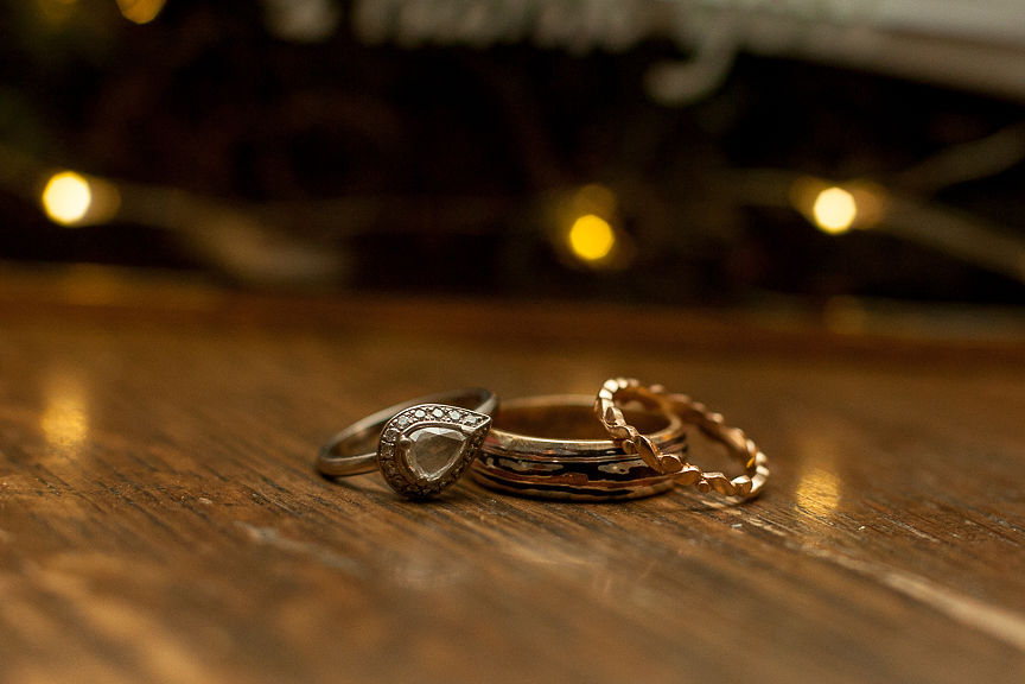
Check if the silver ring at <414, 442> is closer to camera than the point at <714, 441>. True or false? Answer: True
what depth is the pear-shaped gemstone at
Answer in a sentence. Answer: The distance between the lens and the pear-shaped gemstone is 14.1 centimetres.
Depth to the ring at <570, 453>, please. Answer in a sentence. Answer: The camera sees the ring at <570, 453> at a depth of 14.4 centimetres.
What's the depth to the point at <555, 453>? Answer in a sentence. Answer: The distance from the camera to the point at <555, 453> comes out to 14.4 centimetres.
